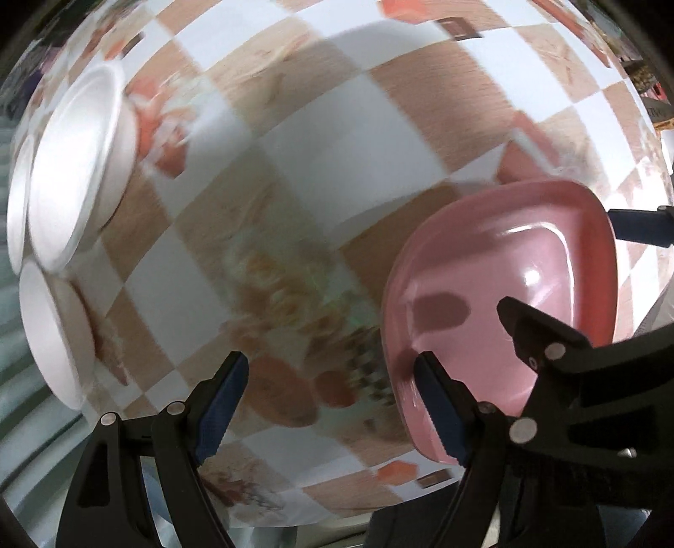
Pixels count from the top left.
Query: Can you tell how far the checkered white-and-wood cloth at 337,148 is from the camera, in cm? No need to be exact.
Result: 10 cm
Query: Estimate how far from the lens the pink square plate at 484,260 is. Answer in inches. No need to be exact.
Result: 4 in
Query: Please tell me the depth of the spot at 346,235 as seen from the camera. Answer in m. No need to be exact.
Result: 0.11 m
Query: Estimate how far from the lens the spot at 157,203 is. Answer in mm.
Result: 111 mm
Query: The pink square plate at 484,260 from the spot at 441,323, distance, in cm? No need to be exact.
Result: 4 cm
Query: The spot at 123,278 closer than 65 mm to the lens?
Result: no
